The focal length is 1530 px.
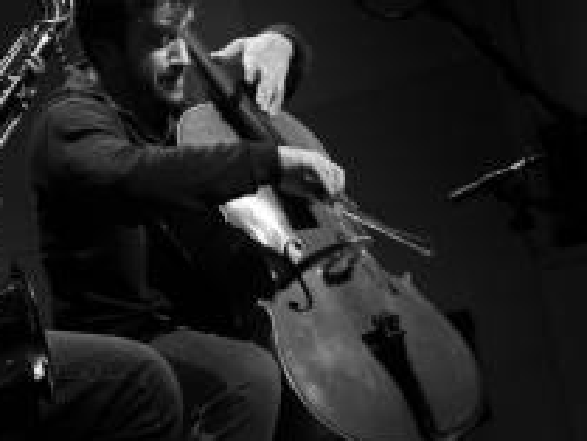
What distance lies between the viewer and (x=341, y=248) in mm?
3479

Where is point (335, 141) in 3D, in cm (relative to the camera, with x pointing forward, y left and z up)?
(695, -19, 36)

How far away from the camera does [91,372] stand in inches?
94.8

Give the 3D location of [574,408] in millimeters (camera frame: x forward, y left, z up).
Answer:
(6481, -1178, -789)

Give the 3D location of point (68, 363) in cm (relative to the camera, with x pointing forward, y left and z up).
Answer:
(241, 35, -23)

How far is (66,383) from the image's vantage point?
238 centimetres

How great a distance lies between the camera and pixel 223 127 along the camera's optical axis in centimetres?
377

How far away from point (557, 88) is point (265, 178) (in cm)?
350

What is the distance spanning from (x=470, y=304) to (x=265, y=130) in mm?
3032

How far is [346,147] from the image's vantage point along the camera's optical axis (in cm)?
692

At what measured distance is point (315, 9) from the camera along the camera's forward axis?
23.0 feet

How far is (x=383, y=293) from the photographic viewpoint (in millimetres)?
3449

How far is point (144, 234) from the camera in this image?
3.61 m

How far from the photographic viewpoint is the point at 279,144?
349 cm

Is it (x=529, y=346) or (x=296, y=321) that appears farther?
(x=529, y=346)

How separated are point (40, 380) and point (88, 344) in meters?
0.18

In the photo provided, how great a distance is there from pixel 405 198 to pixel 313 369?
3.67 meters

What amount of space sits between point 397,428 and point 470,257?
348 cm

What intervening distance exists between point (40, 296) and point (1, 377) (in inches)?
140

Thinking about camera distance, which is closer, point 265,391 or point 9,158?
point 265,391
